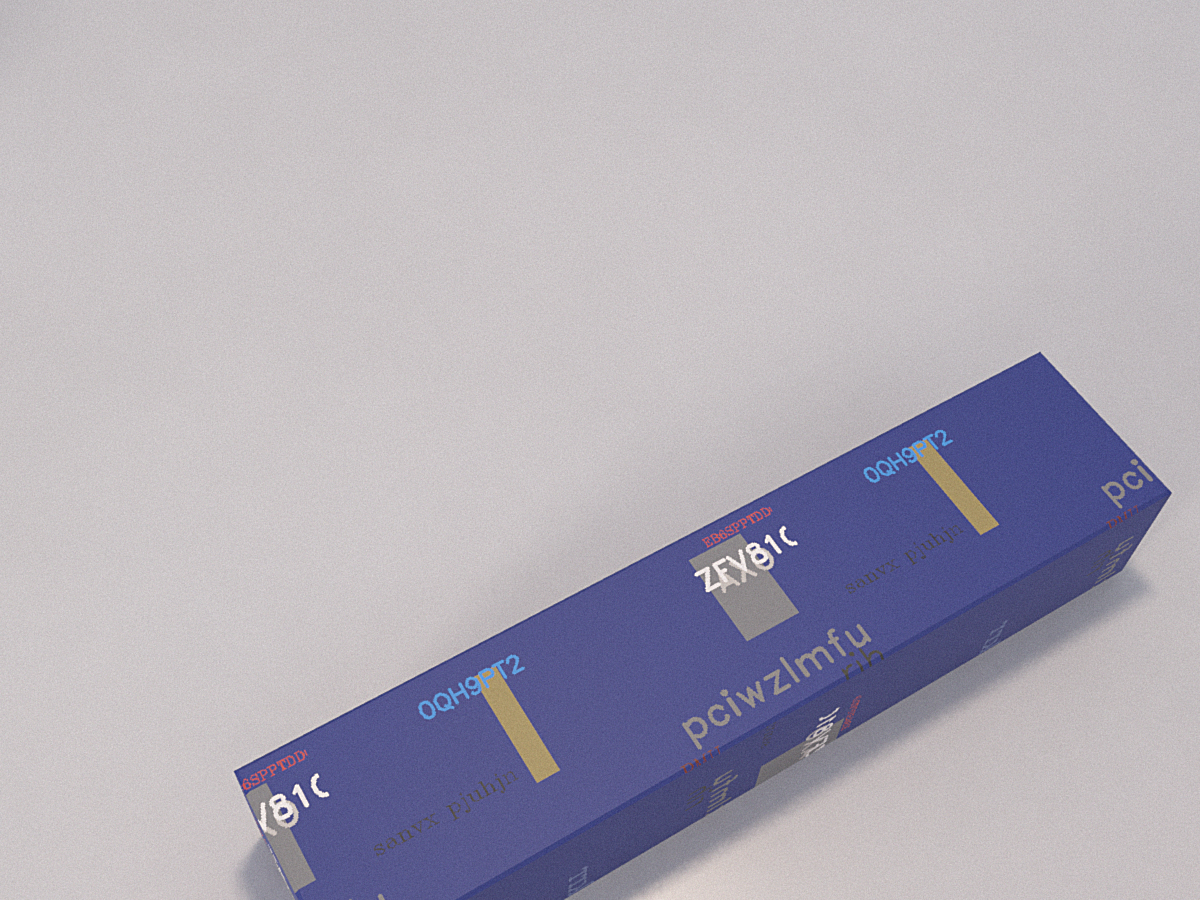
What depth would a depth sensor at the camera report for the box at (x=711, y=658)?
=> Approx. 0.300 meters.
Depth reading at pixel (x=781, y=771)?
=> Approx. 0.324 meters.
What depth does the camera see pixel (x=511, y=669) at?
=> Approx. 0.297 meters.
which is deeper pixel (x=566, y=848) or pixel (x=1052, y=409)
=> Pixel (x=1052, y=409).
